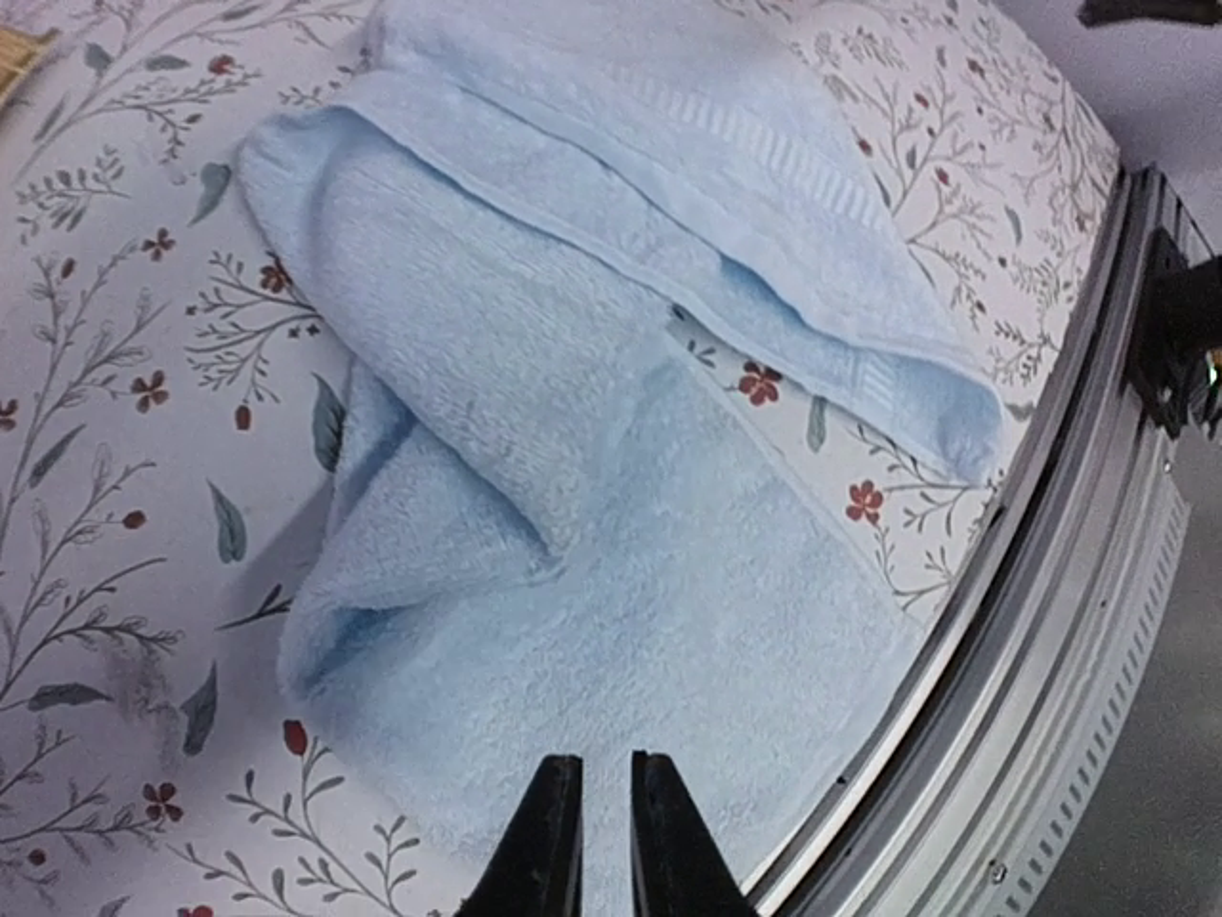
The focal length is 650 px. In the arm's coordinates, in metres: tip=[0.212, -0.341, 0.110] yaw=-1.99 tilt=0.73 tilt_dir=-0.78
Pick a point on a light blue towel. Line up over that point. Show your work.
Light blue towel: at (451, 224)
Where the gripper would land: (508, 691)
Offset right in the image ≈ -0.026 m
Offset up in the image ≈ 0.141 m
Image right, in the arm's axes = (cos(yaw), sin(yaw)) = (cos(-1.99), sin(-1.99)) = (-0.407, -0.913)
Image up, in the arm's axes = (-sin(yaw), cos(yaw)) = (0.913, -0.407)
Move = offset right · image right + offset up · image up = -0.026 · (-0.407, -0.913) + 0.141 · (0.913, -0.407) = (0.139, -0.034) m
New position = tip + move = (0.212, -0.341) + (0.139, -0.034) = (0.351, -0.375) m
Distance to move = √(0.139² + (-0.034)²) = 0.143 m
Lined up already (within 0.02 m)? 0.143 ≥ 0.02, so no
